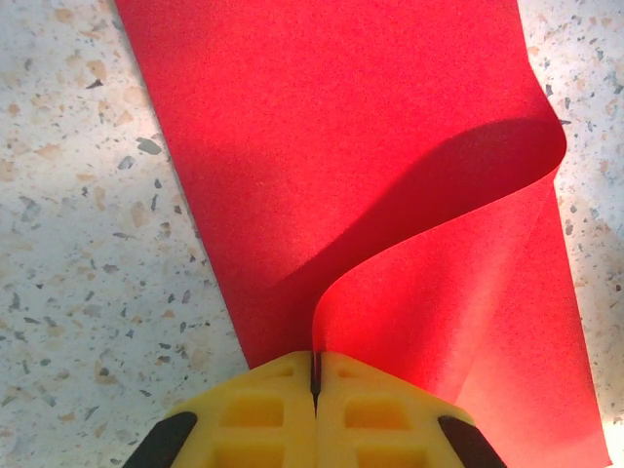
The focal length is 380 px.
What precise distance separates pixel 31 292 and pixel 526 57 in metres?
0.133

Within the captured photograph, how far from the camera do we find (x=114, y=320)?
8.4 centimetres

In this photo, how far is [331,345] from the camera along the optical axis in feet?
0.310

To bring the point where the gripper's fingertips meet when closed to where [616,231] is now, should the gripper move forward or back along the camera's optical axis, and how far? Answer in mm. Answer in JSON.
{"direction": "forward", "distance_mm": 21}

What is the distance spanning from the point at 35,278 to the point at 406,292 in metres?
0.085

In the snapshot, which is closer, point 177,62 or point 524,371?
point 177,62

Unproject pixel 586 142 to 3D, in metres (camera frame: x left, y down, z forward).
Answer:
(-0.079, -0.026, 0.108)

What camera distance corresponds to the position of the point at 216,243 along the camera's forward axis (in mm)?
86

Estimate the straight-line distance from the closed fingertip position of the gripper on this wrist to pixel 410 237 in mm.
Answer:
41

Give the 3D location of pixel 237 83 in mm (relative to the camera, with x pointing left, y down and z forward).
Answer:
(17, -33, 84)

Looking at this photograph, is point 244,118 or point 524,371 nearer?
point 244,118

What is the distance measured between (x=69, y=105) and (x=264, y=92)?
0.133 ft

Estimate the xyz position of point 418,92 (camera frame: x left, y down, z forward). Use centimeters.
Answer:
(-2.7, -3.5, 9.4)

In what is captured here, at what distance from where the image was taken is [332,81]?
0.292 ft

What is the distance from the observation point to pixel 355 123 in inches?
3.59

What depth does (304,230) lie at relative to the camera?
0.298 feet

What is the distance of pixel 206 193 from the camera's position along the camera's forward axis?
3.34 inches

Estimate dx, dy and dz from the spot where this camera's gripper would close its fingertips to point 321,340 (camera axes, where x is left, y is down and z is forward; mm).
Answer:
(-1, -8, 1)

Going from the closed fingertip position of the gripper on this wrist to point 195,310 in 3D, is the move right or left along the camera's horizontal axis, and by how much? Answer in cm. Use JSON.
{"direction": "left", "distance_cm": 2.8}

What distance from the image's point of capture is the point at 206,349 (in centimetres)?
8.9

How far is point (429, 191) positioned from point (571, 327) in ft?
0.209

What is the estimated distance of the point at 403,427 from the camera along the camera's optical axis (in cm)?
6.6

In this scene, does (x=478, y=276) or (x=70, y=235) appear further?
(x=478, y=276)

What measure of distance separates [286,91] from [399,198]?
0.038 metres

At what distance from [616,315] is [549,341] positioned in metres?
0.025
